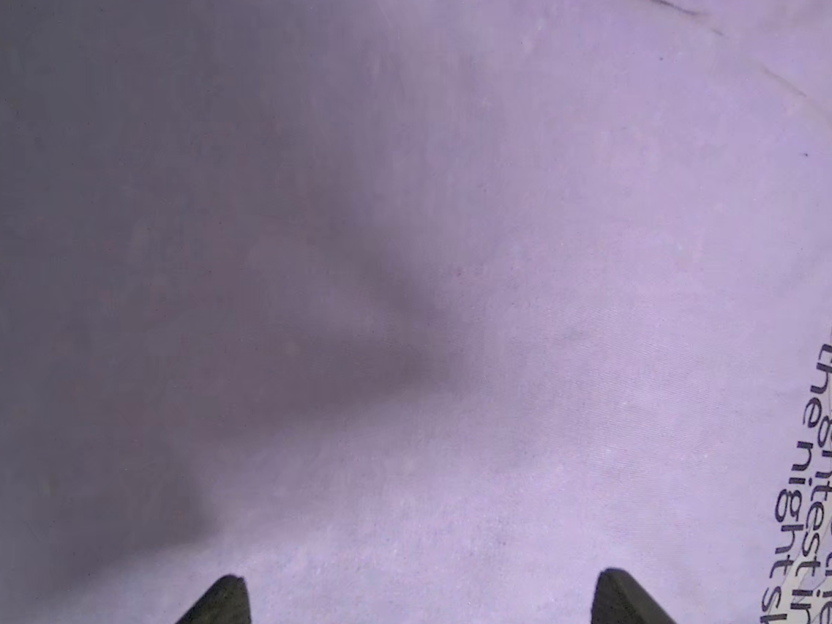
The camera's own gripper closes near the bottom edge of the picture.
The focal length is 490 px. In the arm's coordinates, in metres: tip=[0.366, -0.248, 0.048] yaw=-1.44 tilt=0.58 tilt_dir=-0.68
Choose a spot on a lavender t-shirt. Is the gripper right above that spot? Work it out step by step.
Lavender t-shirt: pixel (406, 266)
Spot straight below the gripper: (360, 535)
Gap right in the image ≈ 0.012 m
Gap up in the image ≈ 0.064 m
Image right, in the arm's axes = (cos(yaw), sin(yaw)) = (cos(-1.44), sin(-1.44)) = (0.130, -0.991)
Image up, in the arm's axes = (-sin(yaw), cos(yaw)) = (0.991, 0.130)
Move = gap right × image right + gap up × image up = 0.012 × (0.130, -0.991) + 0.064 × (0.991, 0.130) = (0.065, -0.004) m
Goal = tip + move = (0.366, -0.248) + (0.065, -0.004) = (0.431, -0.252) m
Length of the move = √(0.065² + (-0.004)²) = 0.065 m
Lined up (within 0.02 m)? 0.065 ≥ 0.02, so no
